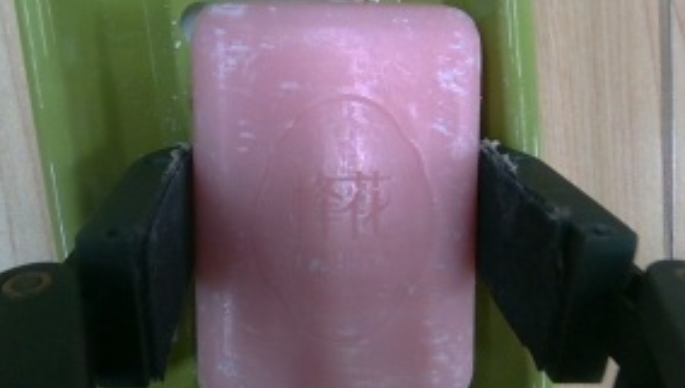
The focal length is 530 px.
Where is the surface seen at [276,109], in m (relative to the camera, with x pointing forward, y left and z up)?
(0.076, 0.010, 0.012)

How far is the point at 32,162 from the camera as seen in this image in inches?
4.79

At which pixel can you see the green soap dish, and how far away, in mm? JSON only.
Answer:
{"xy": [51, 61], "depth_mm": 88}

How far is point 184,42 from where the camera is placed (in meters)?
0.113

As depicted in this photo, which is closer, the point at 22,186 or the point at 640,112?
the point at 22,186

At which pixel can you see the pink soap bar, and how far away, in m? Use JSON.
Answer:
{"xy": [336, 206], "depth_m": 0.078}

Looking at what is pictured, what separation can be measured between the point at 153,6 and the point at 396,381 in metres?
0.090

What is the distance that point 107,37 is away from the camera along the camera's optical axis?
0.101 m

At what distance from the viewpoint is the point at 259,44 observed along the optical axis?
0.243ft

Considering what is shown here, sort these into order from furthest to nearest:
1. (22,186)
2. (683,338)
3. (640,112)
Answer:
1. (640,112)
2. (22,186)
3. (683,338)

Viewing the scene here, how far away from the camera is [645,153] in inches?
5.89

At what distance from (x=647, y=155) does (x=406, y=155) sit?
0.336 feet

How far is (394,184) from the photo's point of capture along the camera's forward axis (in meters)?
0.080

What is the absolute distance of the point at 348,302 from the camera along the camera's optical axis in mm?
81

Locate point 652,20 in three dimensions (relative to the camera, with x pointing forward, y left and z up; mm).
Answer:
(146, -84, 47)

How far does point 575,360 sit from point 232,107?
6.0 cm

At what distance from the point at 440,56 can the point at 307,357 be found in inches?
1.98

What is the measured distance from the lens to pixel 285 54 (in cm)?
7.5

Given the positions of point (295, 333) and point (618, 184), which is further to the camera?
point (618, 184)
